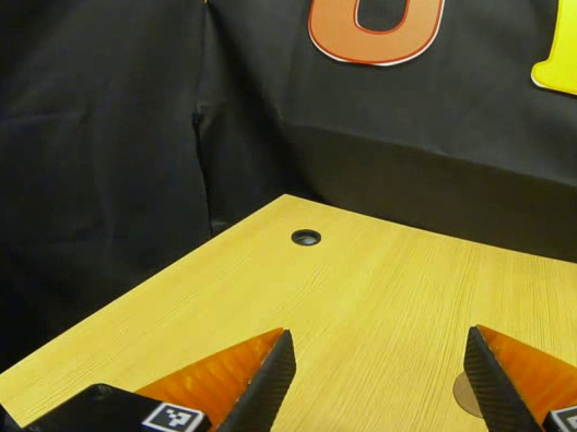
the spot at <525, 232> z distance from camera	551 mm.
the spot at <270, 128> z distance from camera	730 mm.
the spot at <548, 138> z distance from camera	451 mm.
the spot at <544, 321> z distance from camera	399 mm.
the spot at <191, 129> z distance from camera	789 mm.
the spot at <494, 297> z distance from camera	463 mm.
